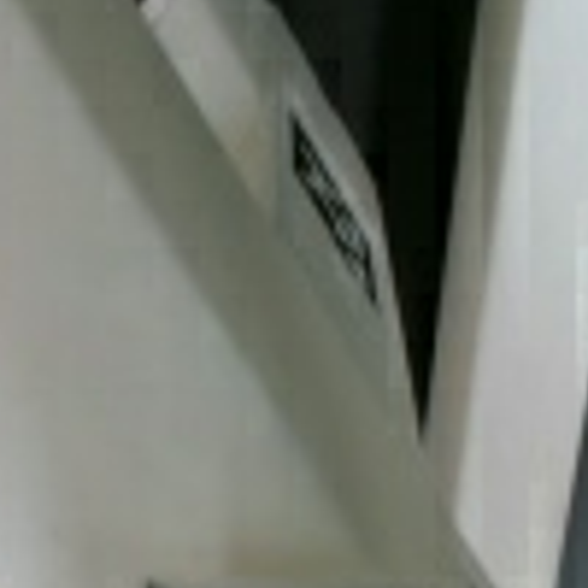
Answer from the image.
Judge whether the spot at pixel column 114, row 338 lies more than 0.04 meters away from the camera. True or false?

True.

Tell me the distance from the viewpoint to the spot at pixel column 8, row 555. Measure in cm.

Roughly 9.8 centimeters.

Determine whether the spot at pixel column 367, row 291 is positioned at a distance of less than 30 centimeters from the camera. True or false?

True.

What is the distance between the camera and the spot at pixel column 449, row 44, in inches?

Roughly 7.4 inches.

